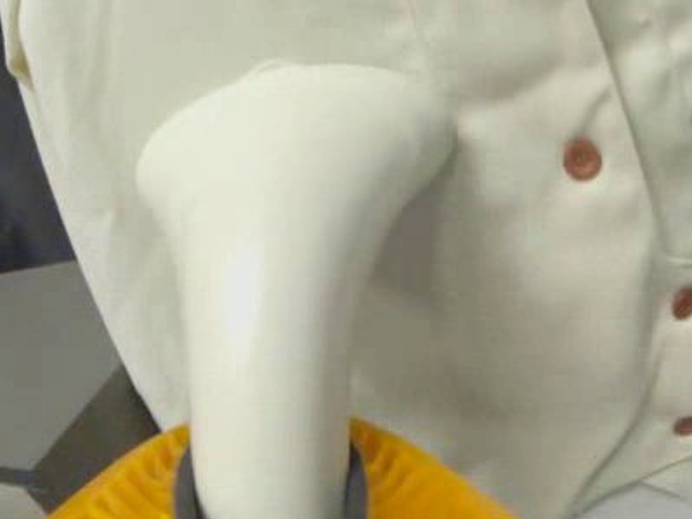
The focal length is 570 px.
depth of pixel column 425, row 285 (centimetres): 21.8
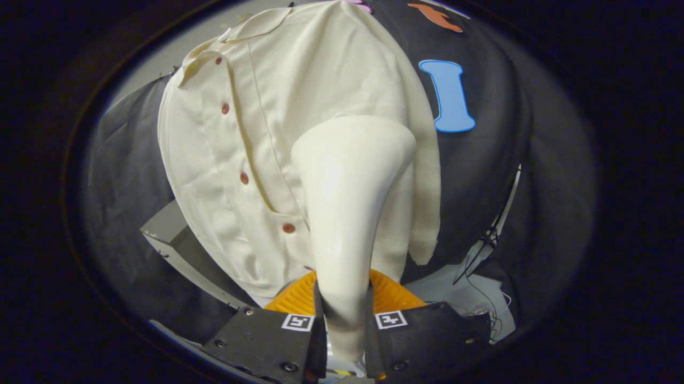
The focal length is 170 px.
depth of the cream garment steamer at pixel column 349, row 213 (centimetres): 9.7
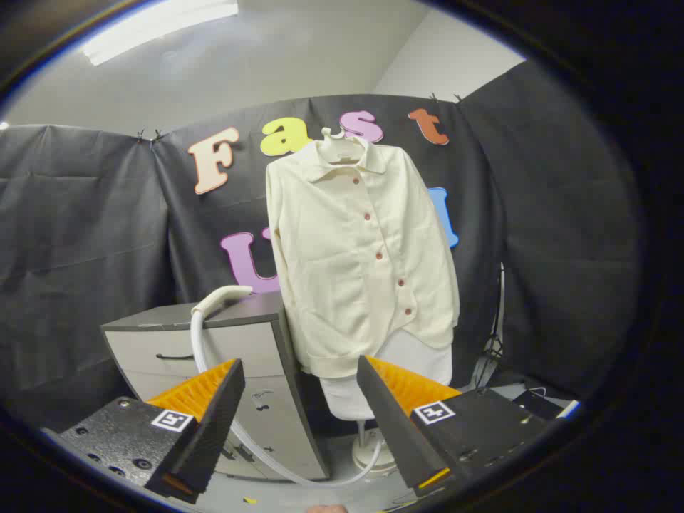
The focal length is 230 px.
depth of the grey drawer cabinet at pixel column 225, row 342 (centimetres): 40.6
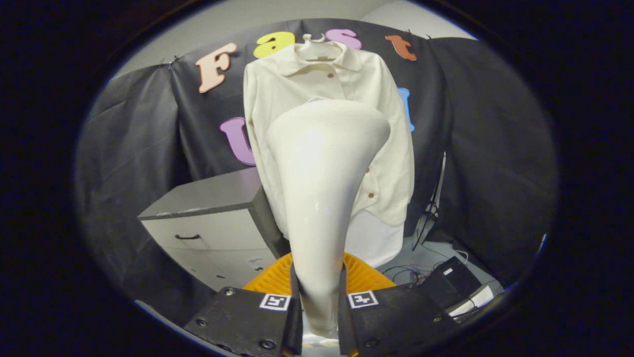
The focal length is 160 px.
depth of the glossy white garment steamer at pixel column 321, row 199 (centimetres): 9.6
